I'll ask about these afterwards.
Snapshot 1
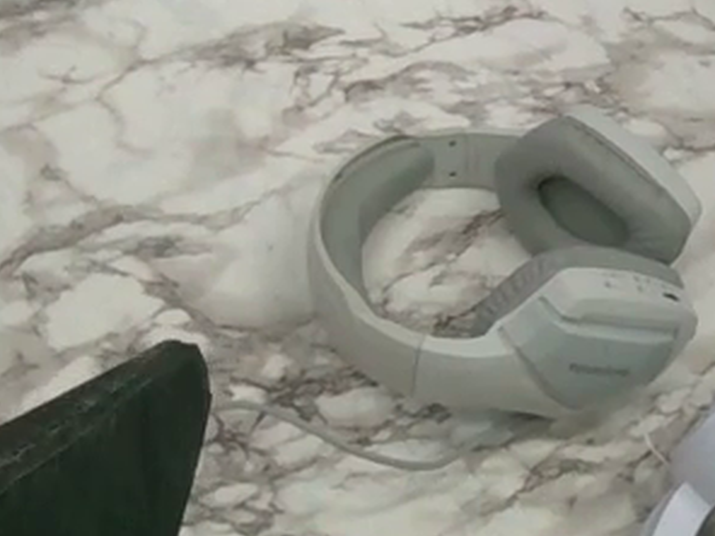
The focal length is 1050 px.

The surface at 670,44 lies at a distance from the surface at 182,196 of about 13.9 in.
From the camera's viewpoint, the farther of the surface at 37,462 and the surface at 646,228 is the surface at 646,228.
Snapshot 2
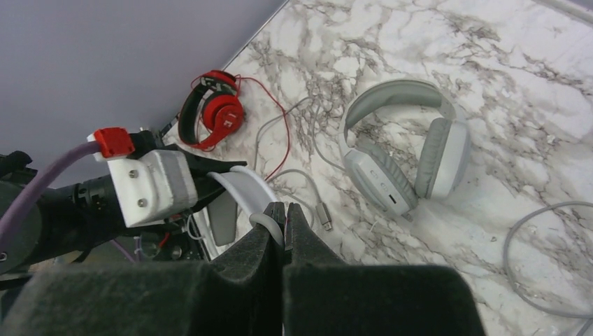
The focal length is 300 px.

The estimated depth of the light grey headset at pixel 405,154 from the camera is 19.0 in.
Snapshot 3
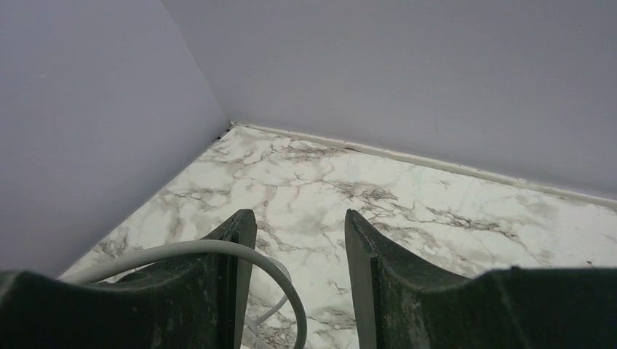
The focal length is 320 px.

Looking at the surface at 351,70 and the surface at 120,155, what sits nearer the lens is the surface at 351,70.
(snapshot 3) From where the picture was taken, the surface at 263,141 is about 25.6 in away.
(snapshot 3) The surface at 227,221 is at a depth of 5.0 in.
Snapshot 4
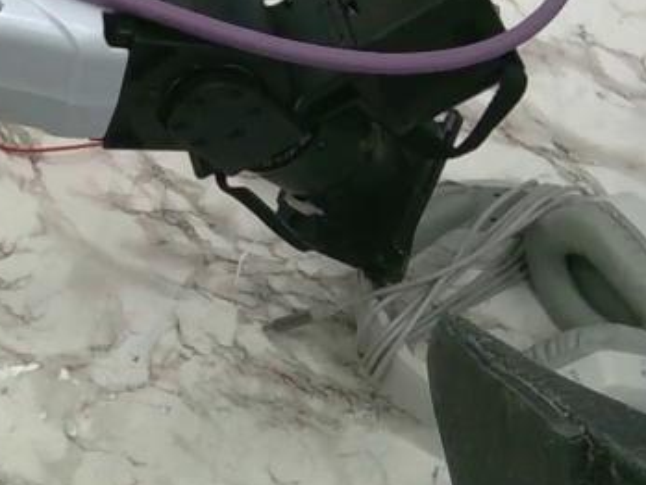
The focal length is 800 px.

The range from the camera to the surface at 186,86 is 11.1 in.
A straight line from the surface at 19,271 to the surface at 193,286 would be 4.8 in long.
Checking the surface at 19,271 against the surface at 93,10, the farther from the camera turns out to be the surface at 19,271.
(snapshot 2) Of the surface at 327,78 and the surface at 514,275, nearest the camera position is the surface at 514,275.
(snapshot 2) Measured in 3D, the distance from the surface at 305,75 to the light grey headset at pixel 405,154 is 10.7 in.
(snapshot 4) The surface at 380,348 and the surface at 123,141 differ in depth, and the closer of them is the surface at 123,141.
